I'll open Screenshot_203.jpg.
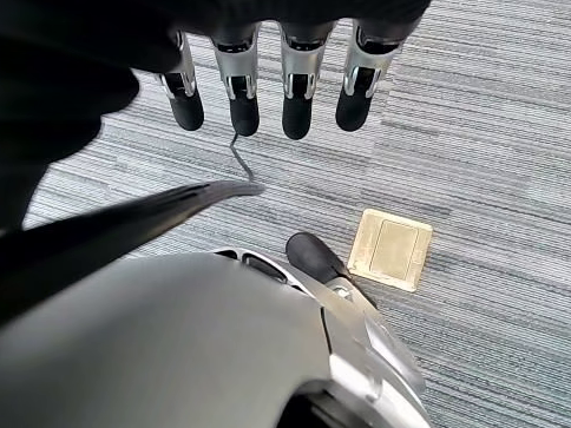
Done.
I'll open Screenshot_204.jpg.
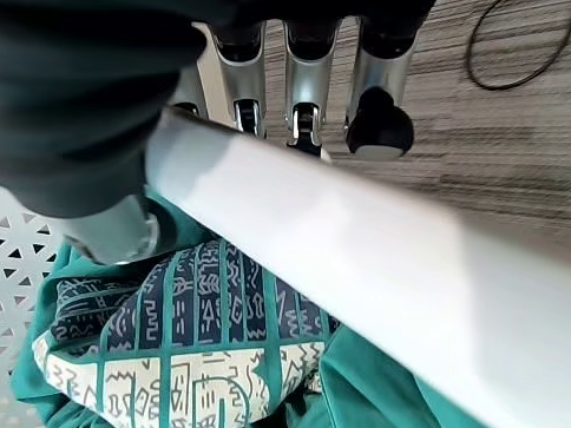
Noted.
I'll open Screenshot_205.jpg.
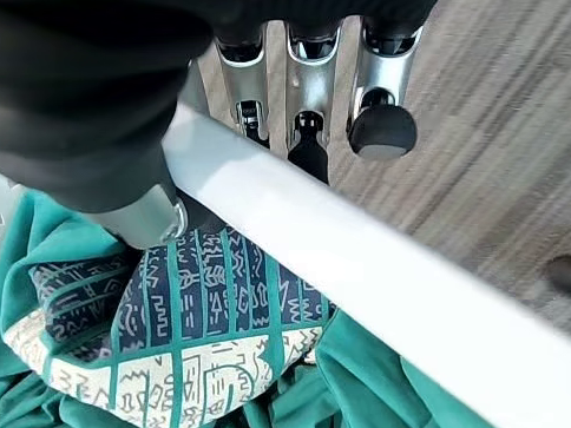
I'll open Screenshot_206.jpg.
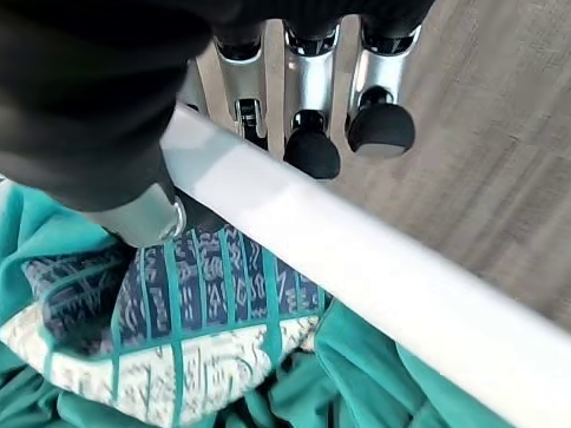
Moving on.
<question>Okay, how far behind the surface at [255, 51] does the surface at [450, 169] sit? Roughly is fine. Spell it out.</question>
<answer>sixty-seven centimetres</answer>
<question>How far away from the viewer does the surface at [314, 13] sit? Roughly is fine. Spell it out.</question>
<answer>eight centimetres</answer>
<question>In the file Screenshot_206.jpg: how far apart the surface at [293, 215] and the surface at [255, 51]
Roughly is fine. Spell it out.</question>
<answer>six centimetres</answer>
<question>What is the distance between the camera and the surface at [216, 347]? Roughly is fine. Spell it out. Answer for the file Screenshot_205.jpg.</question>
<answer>thirteen centimetres</answer>
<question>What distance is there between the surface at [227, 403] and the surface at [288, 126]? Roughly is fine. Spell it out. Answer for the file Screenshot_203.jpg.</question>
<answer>fourteen centimetres</answer>
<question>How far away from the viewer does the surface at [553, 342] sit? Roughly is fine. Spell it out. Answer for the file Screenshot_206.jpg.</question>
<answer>seven centimetres</answer>
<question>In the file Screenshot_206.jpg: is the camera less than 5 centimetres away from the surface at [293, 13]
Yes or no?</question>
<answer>no</answer>
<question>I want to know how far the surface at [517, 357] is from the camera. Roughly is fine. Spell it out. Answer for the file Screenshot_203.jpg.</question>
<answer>fifty-five centimetres</answer>
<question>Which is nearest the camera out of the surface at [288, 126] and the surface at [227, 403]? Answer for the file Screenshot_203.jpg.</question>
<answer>the surface at [227, 403]</answer>
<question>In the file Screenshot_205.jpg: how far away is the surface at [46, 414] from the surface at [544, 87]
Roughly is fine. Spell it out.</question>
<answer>seventy-five centimetres</answer>
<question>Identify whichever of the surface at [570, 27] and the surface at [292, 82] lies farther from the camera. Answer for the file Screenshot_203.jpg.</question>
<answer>the surface at [570, 27]</answer>
